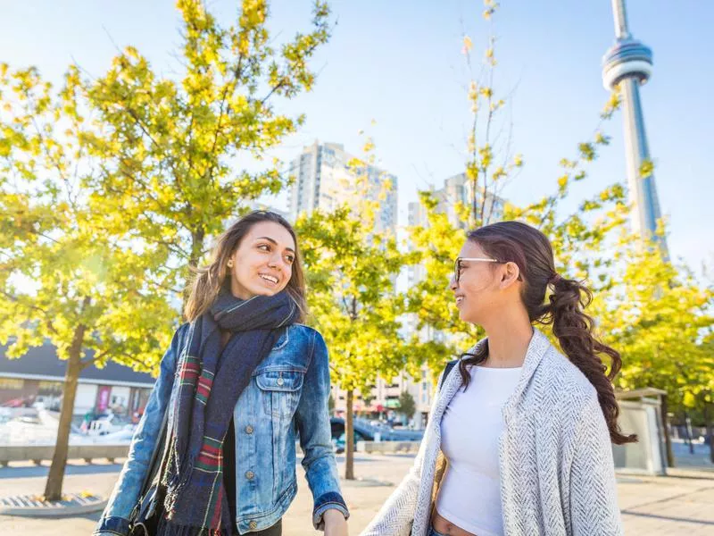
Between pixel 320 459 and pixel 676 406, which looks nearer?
pixel 320 459

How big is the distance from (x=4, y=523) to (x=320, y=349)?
7.62 metres

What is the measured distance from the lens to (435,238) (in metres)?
11.4

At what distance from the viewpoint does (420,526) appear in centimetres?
216

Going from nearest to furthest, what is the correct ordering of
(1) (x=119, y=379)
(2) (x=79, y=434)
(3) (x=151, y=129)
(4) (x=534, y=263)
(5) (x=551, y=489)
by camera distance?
(5) (x=551, y=489) < (4) (x=534, y=263) < (3) (x=151, y=129) < (2) (x=79, y=434) < (1) (x=119, y=379)

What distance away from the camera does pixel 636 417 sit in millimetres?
16625

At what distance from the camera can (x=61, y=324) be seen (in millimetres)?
9375

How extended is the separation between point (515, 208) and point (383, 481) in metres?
8.22

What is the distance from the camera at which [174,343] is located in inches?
94.0

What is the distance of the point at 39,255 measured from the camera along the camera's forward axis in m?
7.36

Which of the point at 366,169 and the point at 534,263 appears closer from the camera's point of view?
the point at 534,263

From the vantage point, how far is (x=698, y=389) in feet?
63.0

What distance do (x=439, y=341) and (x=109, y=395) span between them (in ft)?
165

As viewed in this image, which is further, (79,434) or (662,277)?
(79,434)

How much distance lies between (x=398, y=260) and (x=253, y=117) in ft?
17.5

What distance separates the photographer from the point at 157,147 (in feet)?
25.2

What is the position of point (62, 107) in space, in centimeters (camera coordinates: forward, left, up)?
(924, 538, 292)

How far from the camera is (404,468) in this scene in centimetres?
1853

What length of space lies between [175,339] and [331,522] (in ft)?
3.68

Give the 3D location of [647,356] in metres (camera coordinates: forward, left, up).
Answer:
(14.27, -8.19, -2.50)

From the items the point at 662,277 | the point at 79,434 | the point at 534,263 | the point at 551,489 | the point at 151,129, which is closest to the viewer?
the point at 551,489

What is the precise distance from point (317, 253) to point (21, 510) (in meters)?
6.12

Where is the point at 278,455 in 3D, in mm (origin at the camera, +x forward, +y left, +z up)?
(2016, 311, -744)
